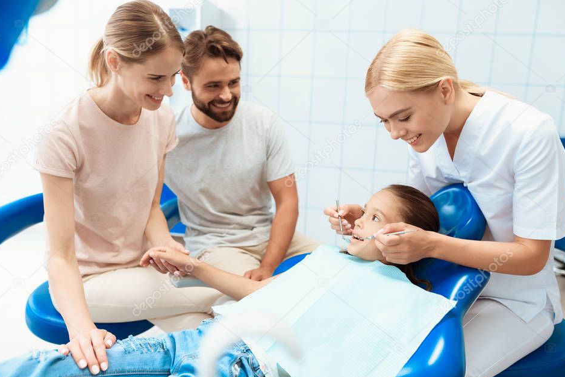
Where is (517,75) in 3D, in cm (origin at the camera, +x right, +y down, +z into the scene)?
(127, -61, 253)

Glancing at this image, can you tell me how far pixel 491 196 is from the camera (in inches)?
44.6

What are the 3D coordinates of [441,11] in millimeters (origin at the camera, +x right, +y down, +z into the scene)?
(854, -951, 2532)

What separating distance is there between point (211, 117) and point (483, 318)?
1.04 metres

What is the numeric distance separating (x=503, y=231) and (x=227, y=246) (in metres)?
0.88

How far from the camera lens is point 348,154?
2.82m

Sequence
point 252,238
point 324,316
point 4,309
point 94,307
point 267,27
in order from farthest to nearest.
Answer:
point 267,27 > point 4,309 > point 252,238 > point 94,307 > point 324,316

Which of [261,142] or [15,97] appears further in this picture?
[15,97]

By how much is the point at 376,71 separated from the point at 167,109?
723 millimetres

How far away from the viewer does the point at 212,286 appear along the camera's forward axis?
1.31 metres

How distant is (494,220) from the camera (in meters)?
1.15

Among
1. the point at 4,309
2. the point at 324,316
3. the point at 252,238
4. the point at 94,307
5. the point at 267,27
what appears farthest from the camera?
the point at 267,27

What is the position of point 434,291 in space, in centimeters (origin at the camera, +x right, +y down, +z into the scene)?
(36, 25, 113)

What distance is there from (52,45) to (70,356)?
250cm

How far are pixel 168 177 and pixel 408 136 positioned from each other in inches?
35.9

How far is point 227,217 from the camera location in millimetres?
1686

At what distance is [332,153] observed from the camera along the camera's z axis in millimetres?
2844

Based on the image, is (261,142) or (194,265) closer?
(194,265)

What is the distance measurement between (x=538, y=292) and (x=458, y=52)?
5.79ft

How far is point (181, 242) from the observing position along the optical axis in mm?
1827

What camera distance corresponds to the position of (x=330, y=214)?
4.41 feet

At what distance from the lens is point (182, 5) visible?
2411 millimetres

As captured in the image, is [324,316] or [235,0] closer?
[324,316]
